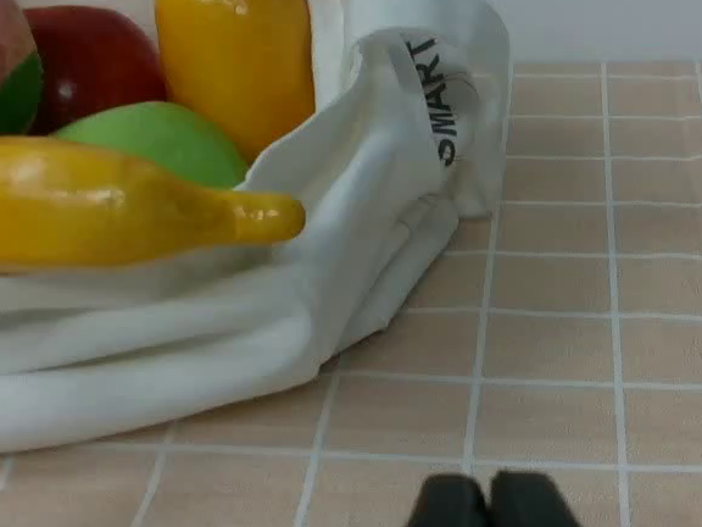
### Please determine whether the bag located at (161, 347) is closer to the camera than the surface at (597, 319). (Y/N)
Y

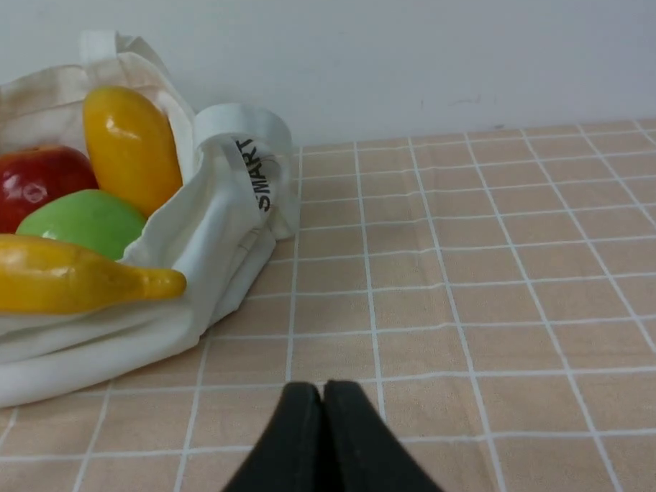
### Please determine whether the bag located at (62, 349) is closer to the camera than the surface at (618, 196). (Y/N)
Y

